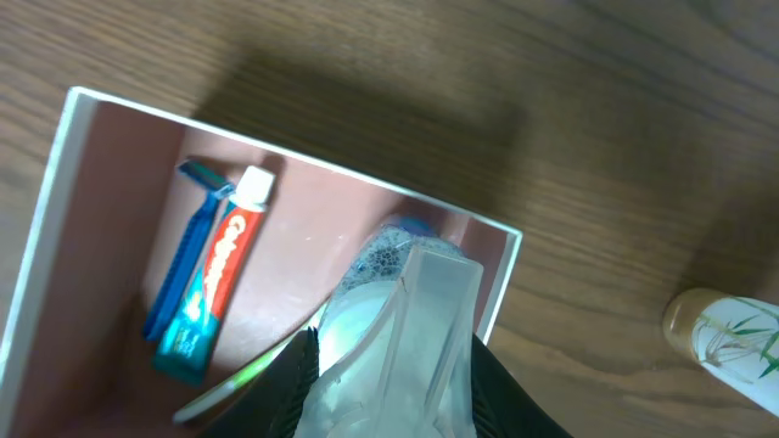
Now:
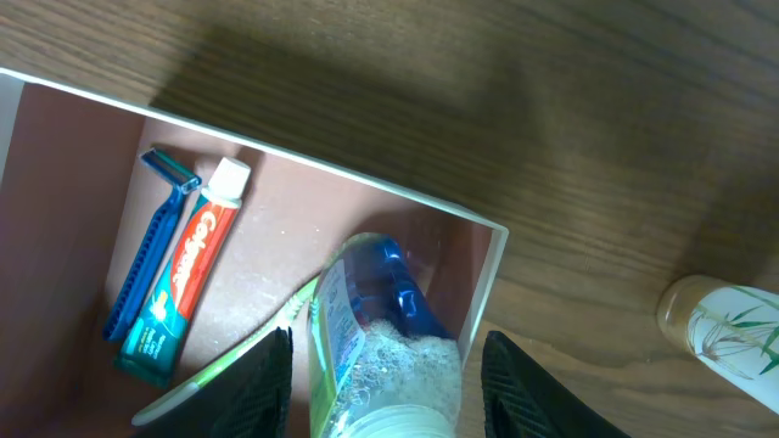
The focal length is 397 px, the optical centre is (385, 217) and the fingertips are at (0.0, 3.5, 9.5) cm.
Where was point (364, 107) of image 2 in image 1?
[388, 124]
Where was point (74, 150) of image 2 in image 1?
[130, 159]
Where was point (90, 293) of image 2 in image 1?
[128, 295]
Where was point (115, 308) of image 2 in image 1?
[153, 308]
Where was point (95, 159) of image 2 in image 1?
[143, 168]
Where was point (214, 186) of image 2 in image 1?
[241, 192]
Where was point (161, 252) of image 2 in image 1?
[195, 255]
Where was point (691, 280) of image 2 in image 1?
[695, 292]
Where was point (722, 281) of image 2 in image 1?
[724, 293]
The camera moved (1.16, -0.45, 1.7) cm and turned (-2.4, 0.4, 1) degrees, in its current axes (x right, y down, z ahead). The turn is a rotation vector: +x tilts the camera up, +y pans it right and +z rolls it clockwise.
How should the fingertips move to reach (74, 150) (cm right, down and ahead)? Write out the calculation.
In image 1: (130, 159)
Lens distortion: small
Without the rotation = (130, 159) rotated by (2.4, -0.4, -1) degrees = (123, 146)
Parallax in x = 123 − 74 = 49 px
Pixels from centre = 123 − 385 = -262 px
Depth = (focal length × move right − pixels from centre × move ahead) ÷ parallax = (397 × 1.16 − (-262) × 1.7) ÷ 49 = (460.52 − (-445.4)) ÷ 49 = 905.92 ÷ 49 = 18.5 cm
Right of the camera ≈ -14.7 cm
Down from the camera ≈ -3.2 cm
Offset = (right, down, depth) − fingertips = (-14.7, -3.2, 18.5) − (0.0, 3.5, 9.5) = (-14.7, -6.7, 9.0) cm
Between the fingers? no
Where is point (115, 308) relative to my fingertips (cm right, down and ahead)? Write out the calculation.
In image 1: (153, 308)
Lens distortion: small
Without the rotation = (153, 308) rotated by (2.4, -0.4, -1) degrees = (153, 295)
Parallax in x = 153 − 115 = 38 px
Pixels from centre = 153 − 385 = -232 px
Depth = (focal length × move right − pixels from centre × move ahead) ÷ parallax = (397 × 1.16 − (-232) × 1.7) ÷ 38 = (460.52 − (-394.4)) ÷ 38 = 854.92 ÷ 38 = 22.5 cm
Right of the camera ≈ -15.6 cm
Down from the camera ≈ 5.3 cm
Offset = (right, down, depth) − fingertips = (-15.6, 5.3, 22.5) − (0.0, 3.5, 9.5) = (-15.6, 1.8, 13.0) cm
Between the fingers? no
